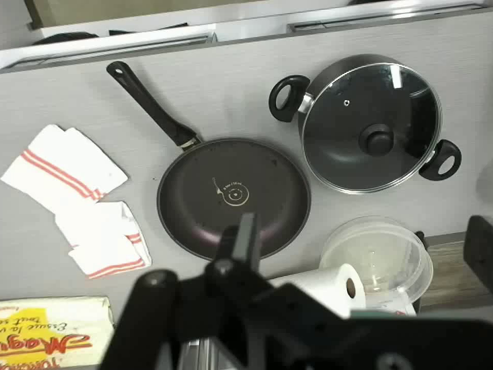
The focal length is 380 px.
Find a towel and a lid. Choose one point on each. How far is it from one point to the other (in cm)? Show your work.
Towel: at (99, 227), depth ≈ 82.0 cm
Lid: at (373, 114), depth ≈ 64.8 cm
Gap in the image plane ≈ 59.7 cm
Depth gap = 82.0 - 64.8 = 17.2 cm
Total distance = √(gap in the image plane² + depth gap²) = √(59.7² + 17.2²) = 62.1 cm
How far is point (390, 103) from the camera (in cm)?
63.8
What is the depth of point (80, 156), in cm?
72.3
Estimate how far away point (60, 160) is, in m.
0.722
